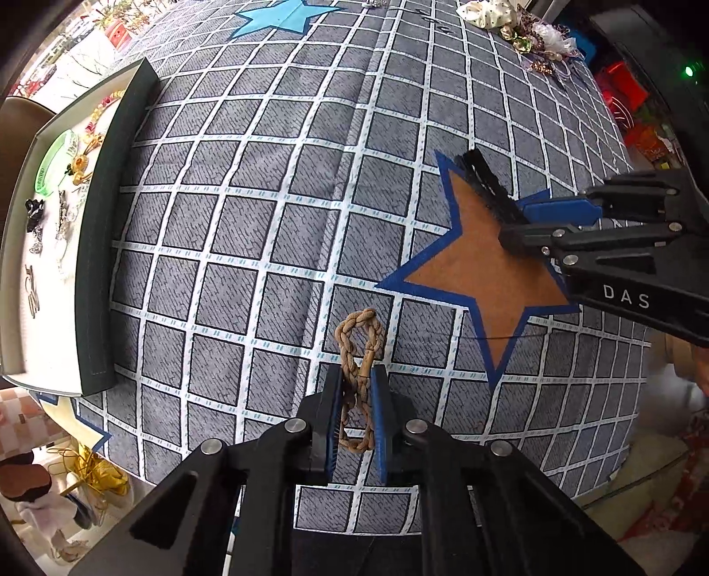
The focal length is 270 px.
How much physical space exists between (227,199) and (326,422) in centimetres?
14.0

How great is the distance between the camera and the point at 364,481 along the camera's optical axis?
0.482ft

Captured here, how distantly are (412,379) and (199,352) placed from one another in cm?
12.7

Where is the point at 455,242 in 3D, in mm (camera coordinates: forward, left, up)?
(160, -61, 38)

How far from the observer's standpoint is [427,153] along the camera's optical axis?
16.2 centimetres

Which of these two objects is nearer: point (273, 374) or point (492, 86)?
point (273, 374)

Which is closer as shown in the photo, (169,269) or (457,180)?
(169,269)

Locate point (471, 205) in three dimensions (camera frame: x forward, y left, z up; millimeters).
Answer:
(163, -76, 65)

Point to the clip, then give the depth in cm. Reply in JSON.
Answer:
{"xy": [485, 186], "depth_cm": 15.8}

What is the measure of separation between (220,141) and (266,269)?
0.102m

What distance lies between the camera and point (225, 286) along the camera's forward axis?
144mm

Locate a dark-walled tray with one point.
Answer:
(95, 265)

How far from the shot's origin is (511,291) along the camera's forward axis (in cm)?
16.3

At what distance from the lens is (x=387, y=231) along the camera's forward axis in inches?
6.13

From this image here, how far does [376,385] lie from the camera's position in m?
0.105

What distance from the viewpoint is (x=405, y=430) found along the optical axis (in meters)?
0.077

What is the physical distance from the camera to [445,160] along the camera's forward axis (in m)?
0.163

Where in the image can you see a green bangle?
(55, 163)

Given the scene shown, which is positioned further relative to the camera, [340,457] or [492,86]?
[492,86]

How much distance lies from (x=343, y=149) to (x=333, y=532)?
259 millimetres
